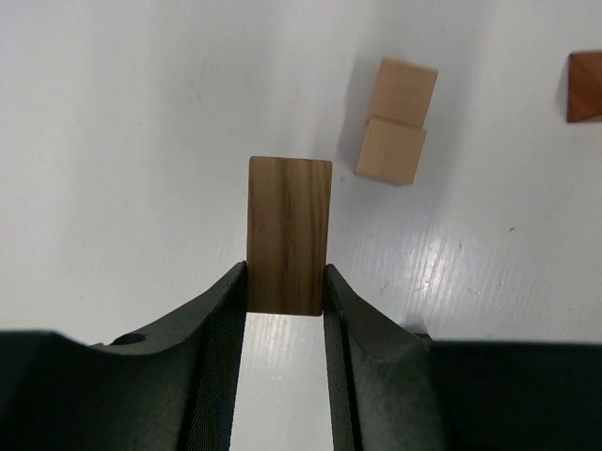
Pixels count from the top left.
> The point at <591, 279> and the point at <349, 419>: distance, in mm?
Best guess: 240mm.
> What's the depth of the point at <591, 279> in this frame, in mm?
Close to 232mm.
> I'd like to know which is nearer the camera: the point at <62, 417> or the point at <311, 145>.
It's the point at <62, 417>.
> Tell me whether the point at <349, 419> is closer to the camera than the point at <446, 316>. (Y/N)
Y
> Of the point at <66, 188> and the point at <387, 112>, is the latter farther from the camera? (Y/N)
N
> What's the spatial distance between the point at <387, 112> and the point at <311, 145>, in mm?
I get 61mm.
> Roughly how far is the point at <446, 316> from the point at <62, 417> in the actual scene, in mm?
roughly 242mm
